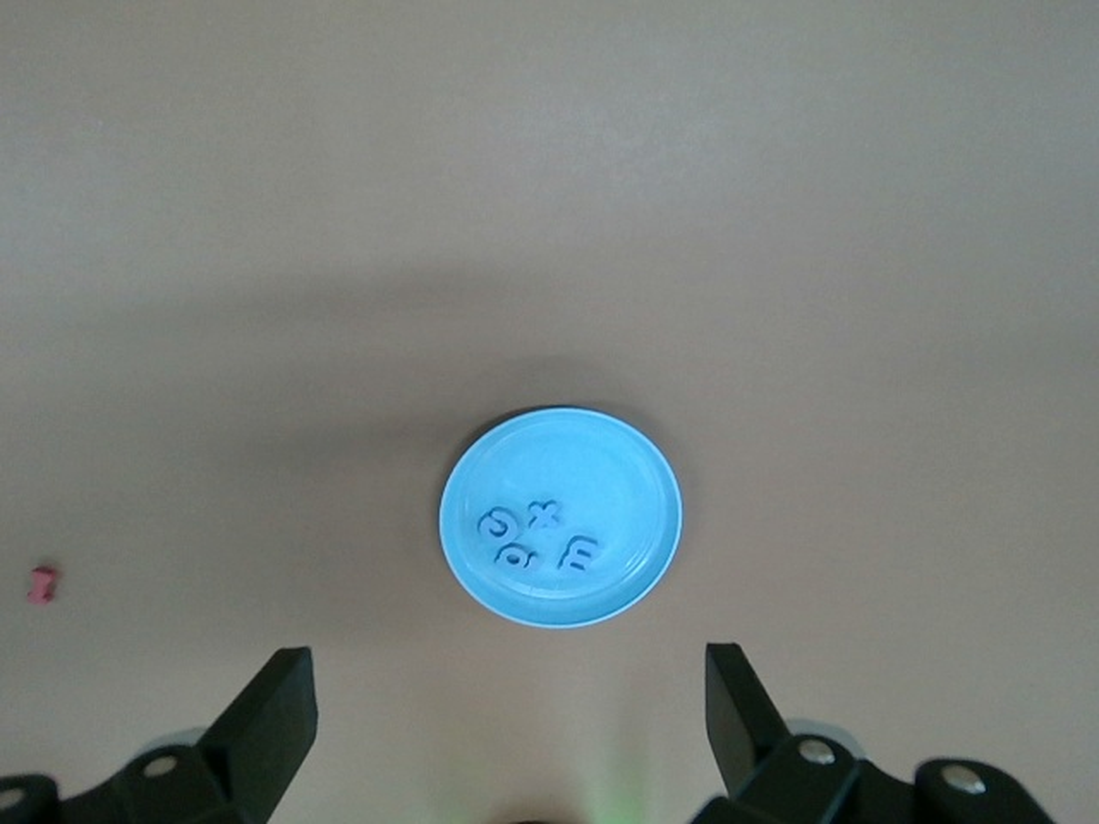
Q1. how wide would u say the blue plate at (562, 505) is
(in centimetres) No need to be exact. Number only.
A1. 20

